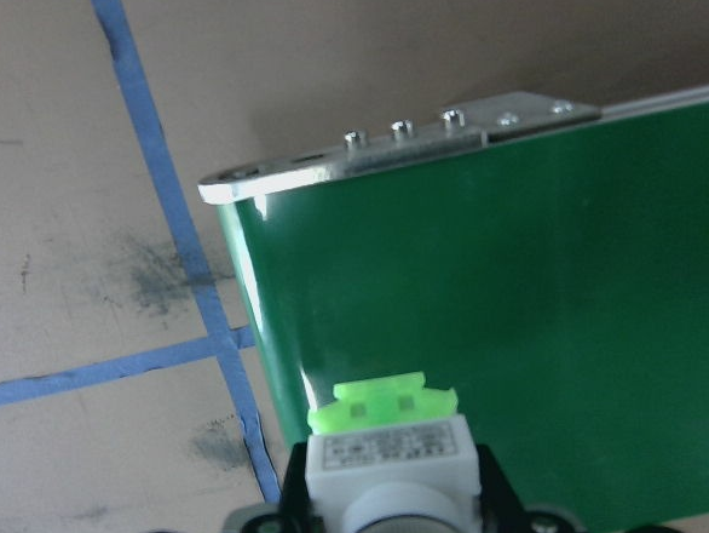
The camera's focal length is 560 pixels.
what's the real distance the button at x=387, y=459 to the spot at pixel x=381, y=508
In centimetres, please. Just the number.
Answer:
1.0
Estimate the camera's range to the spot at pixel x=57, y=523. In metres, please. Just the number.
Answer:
0.279
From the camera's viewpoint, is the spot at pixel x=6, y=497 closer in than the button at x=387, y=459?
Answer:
no
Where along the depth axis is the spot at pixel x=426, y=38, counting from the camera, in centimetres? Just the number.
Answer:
21.2
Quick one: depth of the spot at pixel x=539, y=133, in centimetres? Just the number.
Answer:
15.7
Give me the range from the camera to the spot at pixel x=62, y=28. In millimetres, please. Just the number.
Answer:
203
